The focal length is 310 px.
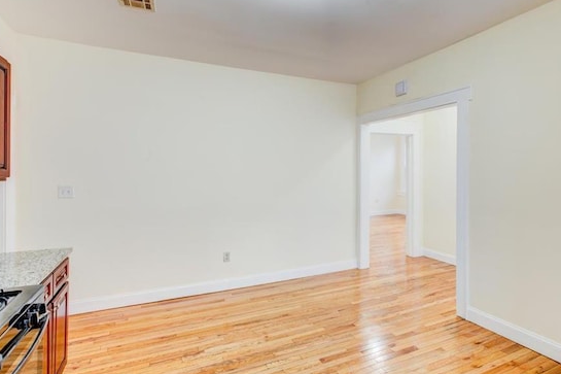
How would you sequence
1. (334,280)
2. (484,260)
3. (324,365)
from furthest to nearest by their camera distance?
(334,280), (484,260), (324,365)

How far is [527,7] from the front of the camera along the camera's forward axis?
243 centimetres

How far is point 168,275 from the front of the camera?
11.9 feet

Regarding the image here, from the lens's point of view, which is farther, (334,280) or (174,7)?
(334,280)

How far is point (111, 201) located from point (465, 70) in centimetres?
386

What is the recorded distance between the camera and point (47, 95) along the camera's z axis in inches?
125

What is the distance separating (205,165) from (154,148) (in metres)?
0.58

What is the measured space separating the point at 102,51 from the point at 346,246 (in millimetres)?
3907

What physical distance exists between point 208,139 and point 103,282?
1.94 m

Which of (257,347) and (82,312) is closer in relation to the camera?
(257,347)

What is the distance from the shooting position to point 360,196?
467 centimetres

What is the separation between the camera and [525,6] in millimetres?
2416

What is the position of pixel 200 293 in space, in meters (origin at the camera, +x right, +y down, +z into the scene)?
(-0.96, 1.27, 3.76)

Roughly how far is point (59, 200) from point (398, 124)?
4.74 meters

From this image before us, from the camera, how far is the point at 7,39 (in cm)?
287

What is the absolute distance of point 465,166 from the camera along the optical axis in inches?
119

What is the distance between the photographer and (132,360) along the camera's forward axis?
2.46 metres

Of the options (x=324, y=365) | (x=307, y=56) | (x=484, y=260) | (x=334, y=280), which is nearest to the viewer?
(x=324, y=365)

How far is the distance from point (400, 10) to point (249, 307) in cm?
314

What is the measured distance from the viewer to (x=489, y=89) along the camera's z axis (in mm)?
2807

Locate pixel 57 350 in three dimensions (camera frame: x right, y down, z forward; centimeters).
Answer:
(-137, 101, 195)

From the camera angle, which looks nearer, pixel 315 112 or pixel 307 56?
pixel 307 56

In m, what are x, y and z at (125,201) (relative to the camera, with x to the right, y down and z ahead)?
(-1.69, 0.16, 3.45)
